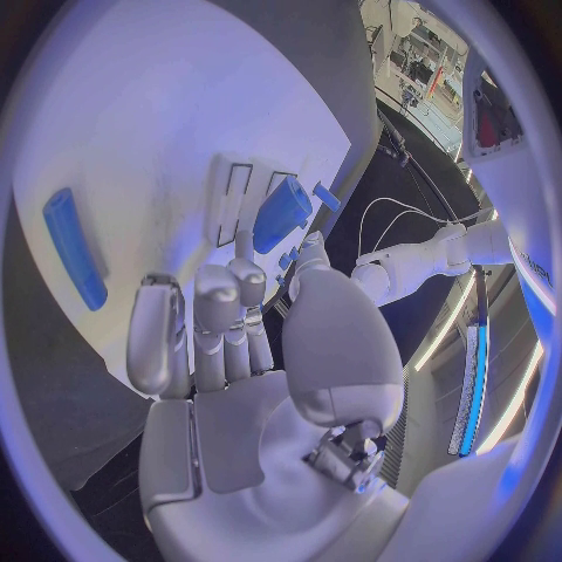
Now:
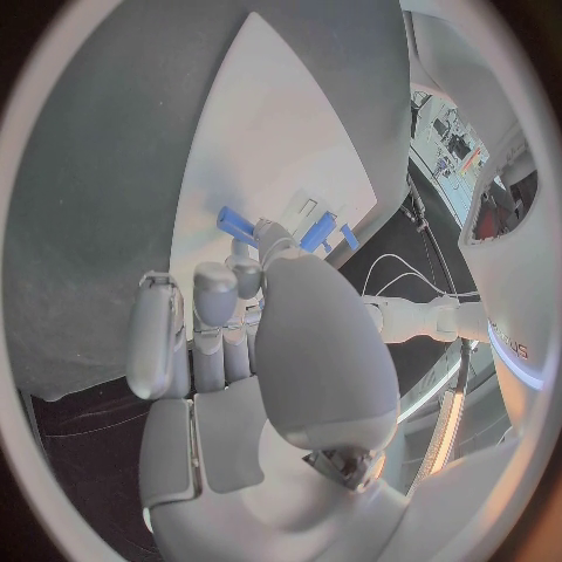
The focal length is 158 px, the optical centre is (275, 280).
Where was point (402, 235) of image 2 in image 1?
[385, 177]
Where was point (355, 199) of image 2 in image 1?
[320, 149]
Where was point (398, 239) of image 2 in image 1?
[382, 182]
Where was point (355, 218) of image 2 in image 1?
[328, 174]
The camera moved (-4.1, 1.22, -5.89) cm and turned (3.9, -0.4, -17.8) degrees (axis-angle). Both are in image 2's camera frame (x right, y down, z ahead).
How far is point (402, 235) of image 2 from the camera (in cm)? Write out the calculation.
In image 1: (385, 177)
Lens distortion: too large to triangulate
Estimated depth ≈ 60.1 cm
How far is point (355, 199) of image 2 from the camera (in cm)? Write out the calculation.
In image 1: (320, 149)
Lens distortion: too large to triangulate
Estimated depth ≈ 24.0 cm
